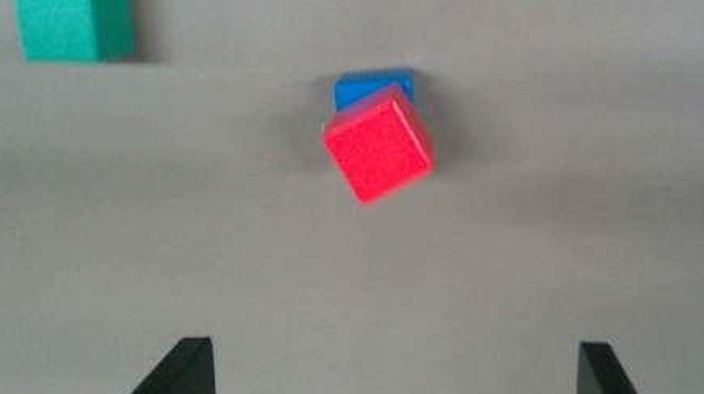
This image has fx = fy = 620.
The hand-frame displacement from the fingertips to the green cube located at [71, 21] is 22.0 cm to the left, 10.3 cm up and 23.8 cm forward.
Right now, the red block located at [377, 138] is 20.3 cm from the gripper tips.
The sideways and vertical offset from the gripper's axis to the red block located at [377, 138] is 2.5 cm to the left and 3.3 cm up.
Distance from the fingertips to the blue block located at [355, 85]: 25.8 cm.
